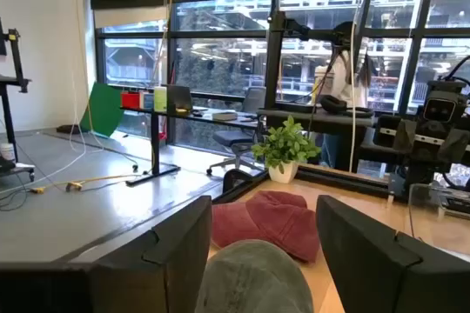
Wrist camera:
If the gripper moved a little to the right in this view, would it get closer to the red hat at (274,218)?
yes
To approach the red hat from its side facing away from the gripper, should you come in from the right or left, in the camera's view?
right
